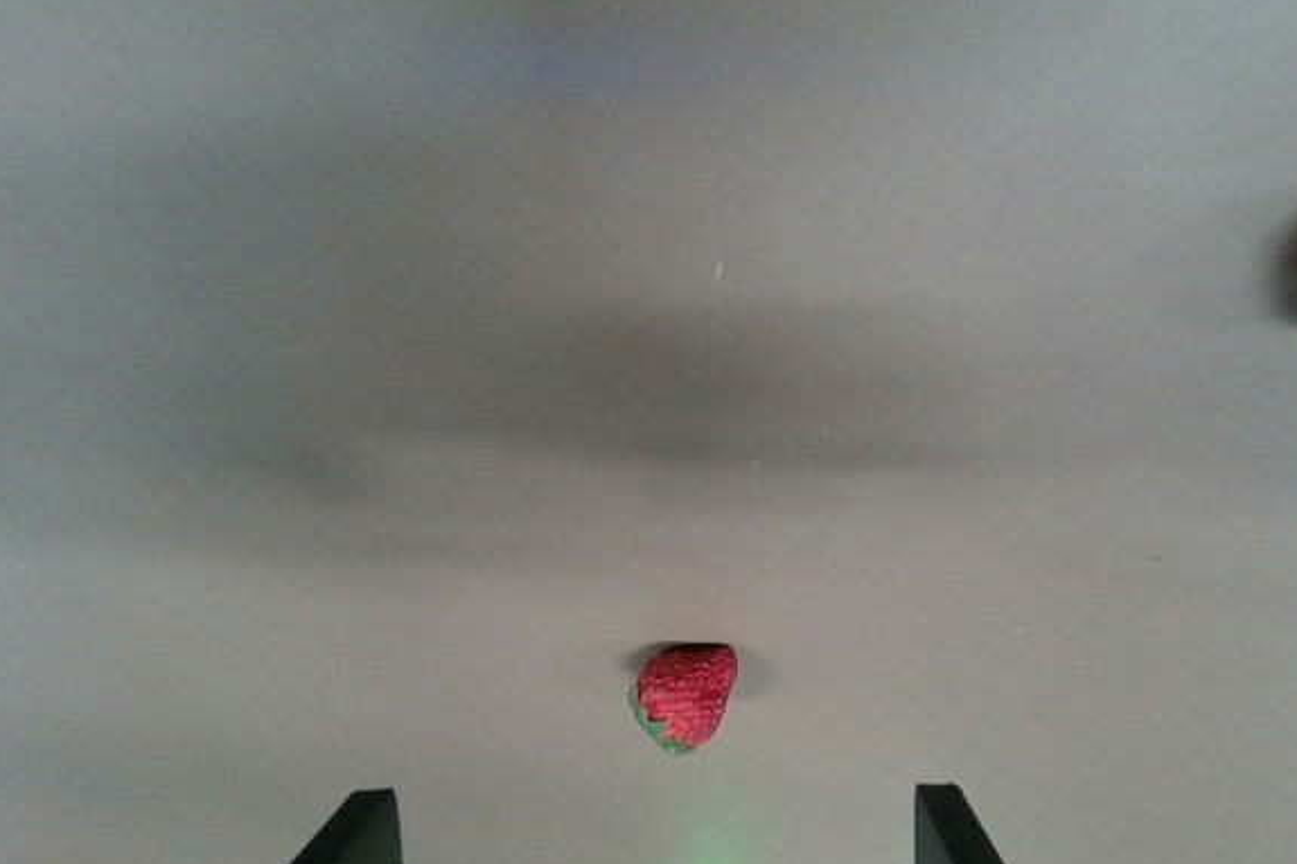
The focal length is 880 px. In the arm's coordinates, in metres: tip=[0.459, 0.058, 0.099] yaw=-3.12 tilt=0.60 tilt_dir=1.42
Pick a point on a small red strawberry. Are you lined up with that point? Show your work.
Small red strawberry: pixel (682, 686)
Spot straight below the gripper: (713, 459)
Offset right in the picture ~ -0.010 m
Offset up in the picture ~ -0.081 m
Picture right, in the arm's axes = (cos(yaw), sin(yaw)) = (cos(-3.12), sin(-3.12)) = (-1.000, -0.022)
Picture up, in the arm's axes = (-sin(yaw), cos(yaw)) = (0.022, -1.000)
Move = offset right * picture right + offset up * picture up = -0.010 * (-1.000, -0.022) + (-0.081) * (0.022, -1.000) = (0.008, 0.081) m
New position = tip + move = (0.459, 0.058) + (0.008, 0.081) = (0.467, 0.139) m
Length of the move = sqrt(0.008**2 + 0.081**2) = 0.081 m
Lined up (within 0.02 m)? 0.081 >= 0.02, so no
